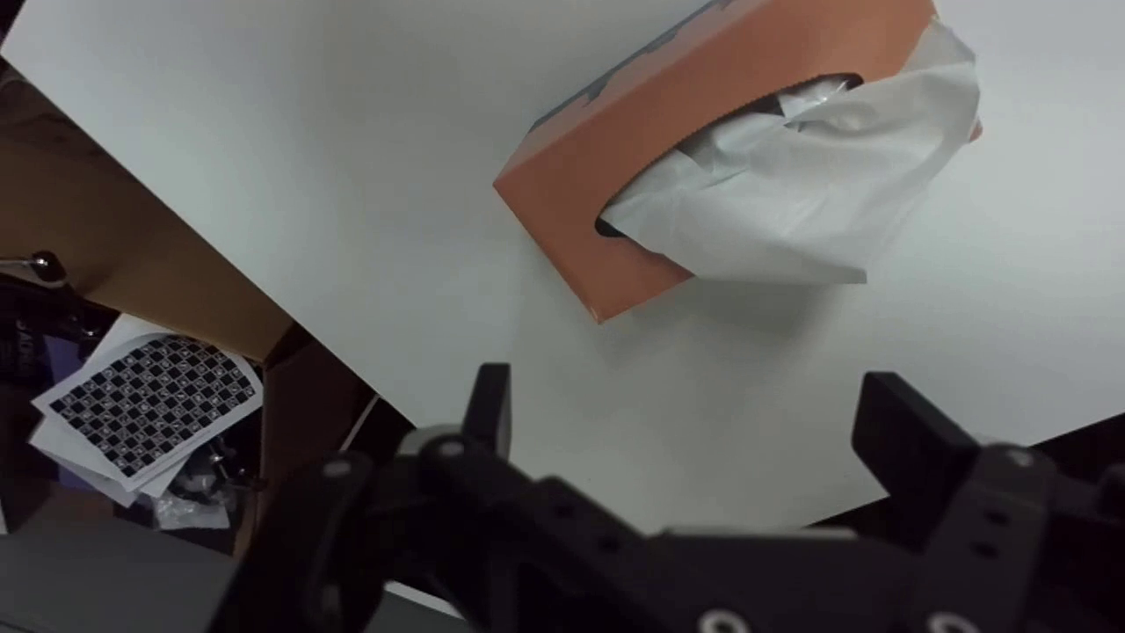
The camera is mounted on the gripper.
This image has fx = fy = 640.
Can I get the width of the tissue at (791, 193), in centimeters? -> 15.8
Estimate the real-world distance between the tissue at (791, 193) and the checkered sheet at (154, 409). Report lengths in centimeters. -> 116.3
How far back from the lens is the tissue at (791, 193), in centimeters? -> 30.3
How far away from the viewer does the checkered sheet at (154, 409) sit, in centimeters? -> 110.8
